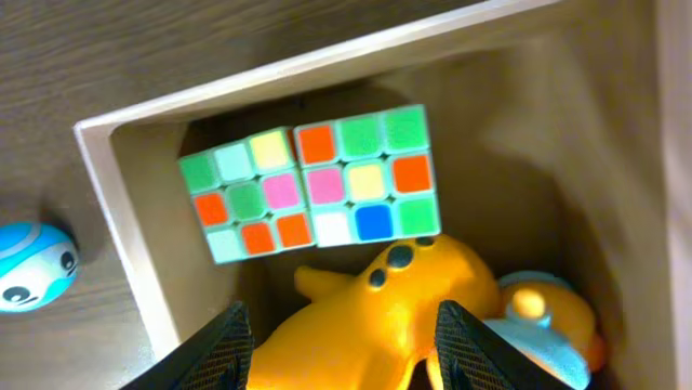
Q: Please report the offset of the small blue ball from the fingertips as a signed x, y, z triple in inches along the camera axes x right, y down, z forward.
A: (-7.9, 0.3, 5.2)
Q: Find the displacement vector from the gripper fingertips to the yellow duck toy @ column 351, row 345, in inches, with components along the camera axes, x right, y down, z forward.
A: (0.1, 1.3, 2.5)
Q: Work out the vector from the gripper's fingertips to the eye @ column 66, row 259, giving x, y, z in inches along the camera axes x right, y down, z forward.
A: (-7.7, 0.4, 5.8)
